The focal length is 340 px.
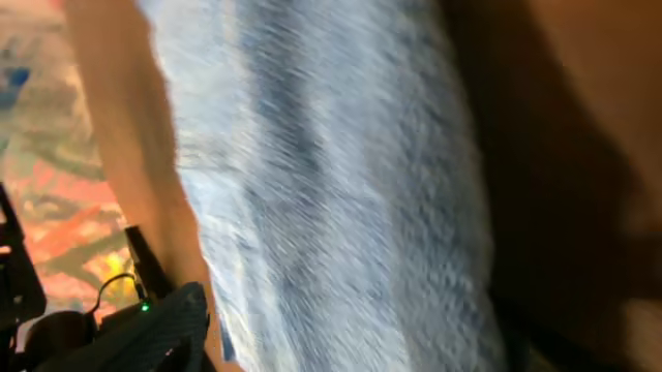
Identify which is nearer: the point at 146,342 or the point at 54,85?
the point at 146,342

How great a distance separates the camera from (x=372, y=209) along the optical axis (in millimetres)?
111

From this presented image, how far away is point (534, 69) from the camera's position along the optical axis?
0.069 metres

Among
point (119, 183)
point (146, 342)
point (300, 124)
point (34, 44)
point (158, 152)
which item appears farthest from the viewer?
point (34, 44)

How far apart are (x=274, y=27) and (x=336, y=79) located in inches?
1.57

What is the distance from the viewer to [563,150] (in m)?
0.069

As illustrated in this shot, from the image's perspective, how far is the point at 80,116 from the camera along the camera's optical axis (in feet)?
3.313

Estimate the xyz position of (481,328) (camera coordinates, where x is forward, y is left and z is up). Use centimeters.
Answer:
(8.1, -3.7, -3.5)

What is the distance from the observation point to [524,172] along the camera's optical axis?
7.6 cm

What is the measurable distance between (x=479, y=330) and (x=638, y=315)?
31 mm

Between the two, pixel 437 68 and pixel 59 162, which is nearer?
pixel 437 68

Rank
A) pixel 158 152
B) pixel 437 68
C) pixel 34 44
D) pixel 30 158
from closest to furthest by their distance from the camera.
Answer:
pixel 437 68
pixel 158 152
pixel 34 44
pixel 30 158

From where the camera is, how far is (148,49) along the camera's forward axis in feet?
0.886

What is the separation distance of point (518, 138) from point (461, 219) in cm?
2.5

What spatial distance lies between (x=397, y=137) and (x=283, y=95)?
0.058m

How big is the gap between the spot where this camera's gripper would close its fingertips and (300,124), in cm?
7.0

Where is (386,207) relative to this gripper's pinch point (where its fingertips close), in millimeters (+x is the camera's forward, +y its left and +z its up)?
(11, -19, 28)

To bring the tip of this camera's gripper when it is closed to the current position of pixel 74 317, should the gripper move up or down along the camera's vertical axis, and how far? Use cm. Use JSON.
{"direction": "down", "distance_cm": 13.8}

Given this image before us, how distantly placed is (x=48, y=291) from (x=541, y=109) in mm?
1566

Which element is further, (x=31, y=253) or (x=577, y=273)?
(x=31, y=253)

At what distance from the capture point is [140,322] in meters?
0.068

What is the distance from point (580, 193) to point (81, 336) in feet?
1.758

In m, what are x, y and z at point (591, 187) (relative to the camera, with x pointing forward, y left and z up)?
(0.066, -0.053, -0.001)

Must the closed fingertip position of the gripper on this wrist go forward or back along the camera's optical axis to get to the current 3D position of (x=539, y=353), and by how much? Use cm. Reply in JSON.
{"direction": "back", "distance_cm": 3.4}

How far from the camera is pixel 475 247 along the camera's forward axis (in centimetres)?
8.7

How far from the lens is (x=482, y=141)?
82 mm

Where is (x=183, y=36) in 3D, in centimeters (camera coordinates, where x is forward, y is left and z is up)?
(20.3, 8.8, 9.0)
